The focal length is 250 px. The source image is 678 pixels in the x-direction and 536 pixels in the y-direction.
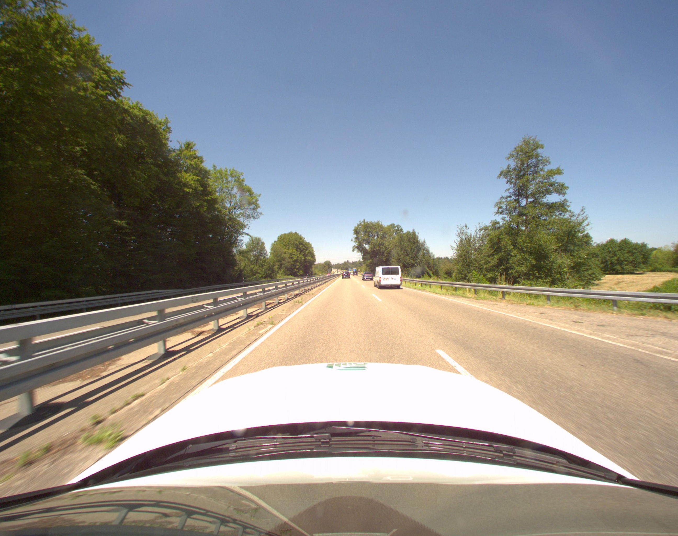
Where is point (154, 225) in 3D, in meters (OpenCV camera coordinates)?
(-14.90, -3.14, 19.94)

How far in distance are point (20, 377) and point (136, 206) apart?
1898 cm

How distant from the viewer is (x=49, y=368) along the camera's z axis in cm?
270

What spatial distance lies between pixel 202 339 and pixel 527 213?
32.8 meters

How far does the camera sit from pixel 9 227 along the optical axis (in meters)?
12.0

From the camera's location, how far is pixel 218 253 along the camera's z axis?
100.0 feet

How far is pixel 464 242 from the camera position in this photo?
992 inches

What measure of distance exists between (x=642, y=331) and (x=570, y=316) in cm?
231

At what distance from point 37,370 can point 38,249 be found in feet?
55.4

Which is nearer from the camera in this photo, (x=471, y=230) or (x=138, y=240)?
(x=138, y=240)

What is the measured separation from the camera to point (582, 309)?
9.27 meters

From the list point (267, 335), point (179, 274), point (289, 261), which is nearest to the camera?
point (267, 335)

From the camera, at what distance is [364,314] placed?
903cm

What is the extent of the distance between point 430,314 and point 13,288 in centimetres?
2023

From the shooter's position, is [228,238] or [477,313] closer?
[477,313]

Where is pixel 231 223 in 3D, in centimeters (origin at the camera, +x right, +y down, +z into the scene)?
(-1435, -535, 3227)

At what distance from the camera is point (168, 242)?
20.9m

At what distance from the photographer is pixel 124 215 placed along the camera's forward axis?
19300 mm

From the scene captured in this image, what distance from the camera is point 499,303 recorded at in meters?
11.7

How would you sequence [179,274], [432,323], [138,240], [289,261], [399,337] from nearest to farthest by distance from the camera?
[399,337] < [432,323] < [138,240] < [179,274] < [289,261]

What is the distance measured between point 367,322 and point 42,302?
1631 centimetres

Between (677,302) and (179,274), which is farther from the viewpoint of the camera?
(179,274)

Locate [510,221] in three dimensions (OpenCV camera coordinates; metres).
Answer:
(19.31, -5.17, 29.37)
